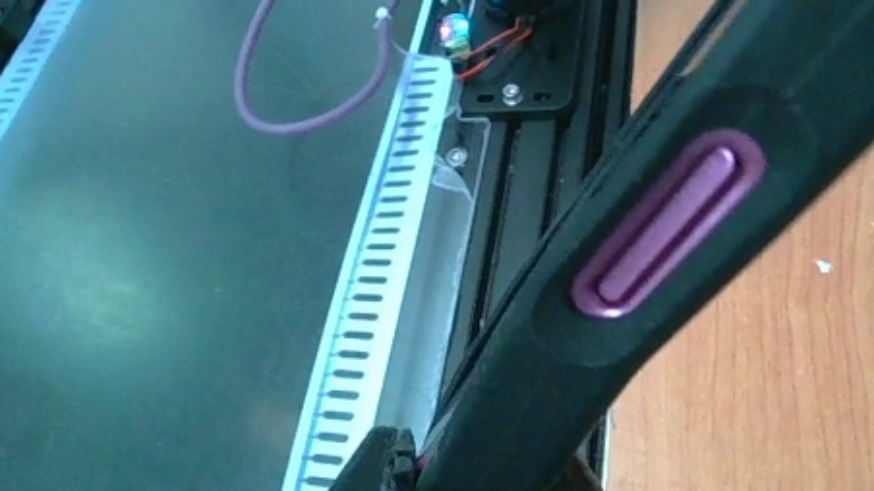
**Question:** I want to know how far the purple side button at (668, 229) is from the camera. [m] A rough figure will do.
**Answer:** Approximately 0.06 m

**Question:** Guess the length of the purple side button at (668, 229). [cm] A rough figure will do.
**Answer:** Approximately 2 cm

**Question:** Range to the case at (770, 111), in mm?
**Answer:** Approximately 53 mm

